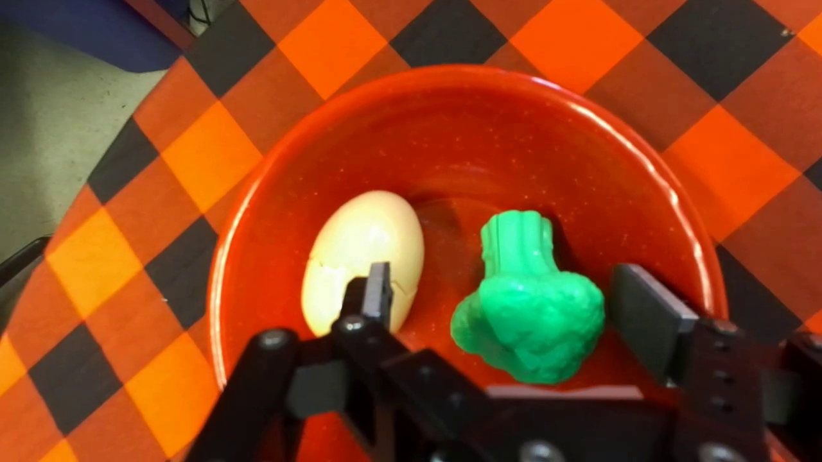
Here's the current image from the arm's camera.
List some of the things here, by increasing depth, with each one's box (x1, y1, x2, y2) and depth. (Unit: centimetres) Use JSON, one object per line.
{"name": "green toy broccoli", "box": [451, 210, 604, 384], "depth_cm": 14.2}
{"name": "beige toy egg", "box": [301, 191, 424, 336], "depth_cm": 17.0}
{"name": "red bowl", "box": [209, 65, 728, 461], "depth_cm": 17.8}

